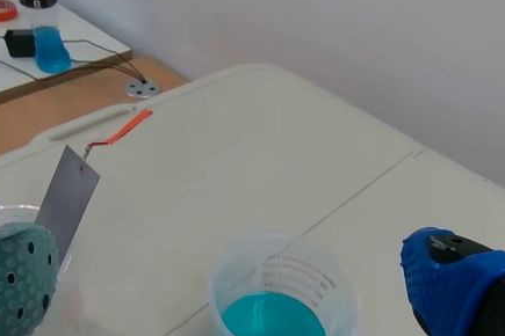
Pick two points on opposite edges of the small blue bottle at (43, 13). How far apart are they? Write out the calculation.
True span ≈ 6.1 cm
Endpoints: (27, 18), (57, 10)
Span in the image = √((57 - 27)² + (18 - 10)²) = 31 px
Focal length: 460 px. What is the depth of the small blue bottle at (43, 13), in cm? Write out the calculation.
Depth = focal length × true span / span in the image = 460 × 6.1 / 31 = 90.5 cm
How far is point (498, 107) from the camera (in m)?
0.59
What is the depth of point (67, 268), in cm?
36.5
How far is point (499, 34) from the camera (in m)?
0.55
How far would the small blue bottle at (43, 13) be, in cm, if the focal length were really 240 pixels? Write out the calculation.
Depth = focal length × true span / span in the image = 240 × 6.1 / 31 = 47.2 cm
